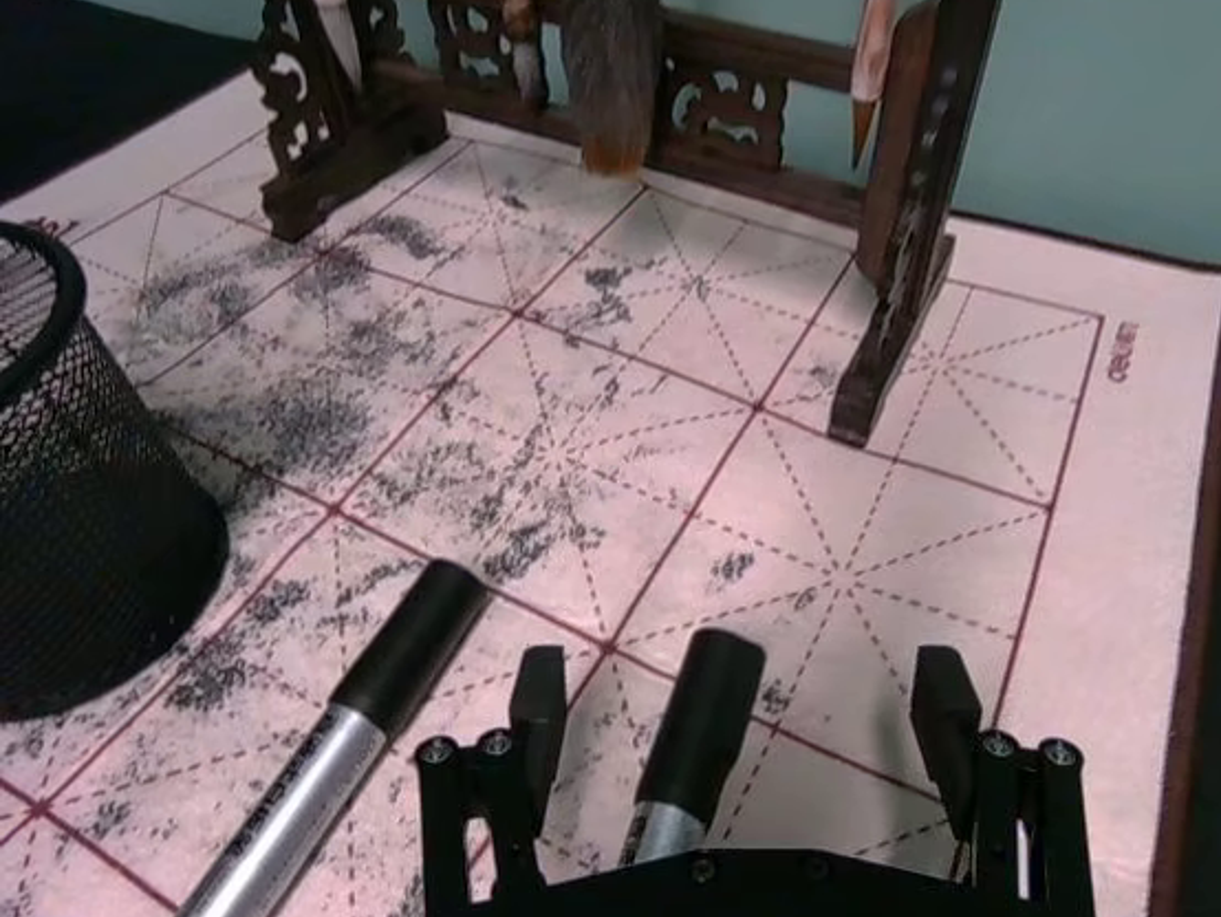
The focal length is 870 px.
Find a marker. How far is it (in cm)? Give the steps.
Position in the image: (393, 675)
Endpoints: (305, 738), (362, 780)
Apparent size = √((362 − 305)² + (780 − 738)²) = 71 px
Real size ≈ 1.7 cm
Depth = focal length × real size ÷ apparent size = 870 × 1.7 ÷ 71 = 20.8 cm
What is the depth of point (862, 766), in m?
0.216
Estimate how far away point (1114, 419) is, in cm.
29.3
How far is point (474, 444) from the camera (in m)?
0.291
